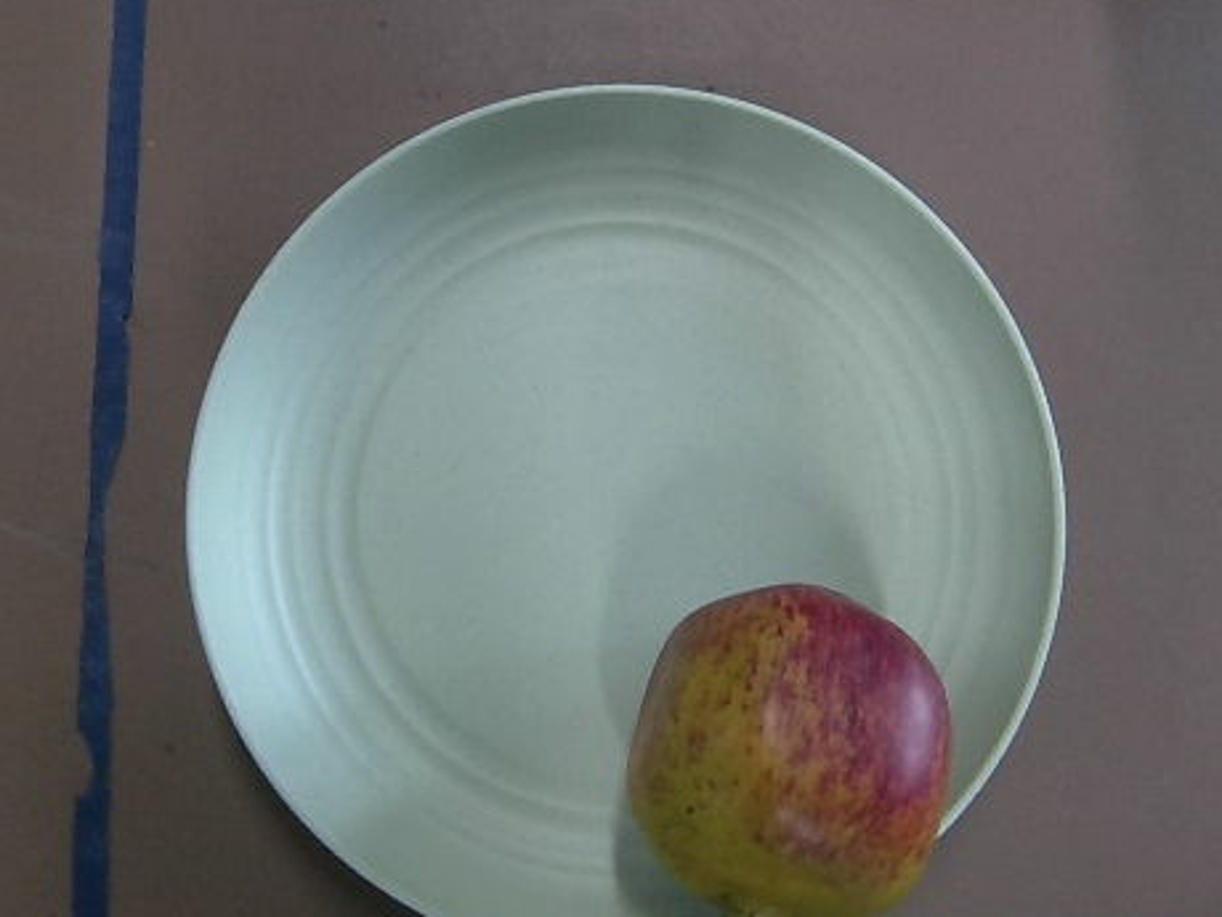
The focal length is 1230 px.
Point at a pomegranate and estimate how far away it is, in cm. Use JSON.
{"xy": [787, 777], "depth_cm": 26.2}
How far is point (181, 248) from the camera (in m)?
0.36
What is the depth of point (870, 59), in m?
0.37
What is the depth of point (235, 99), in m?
0.37
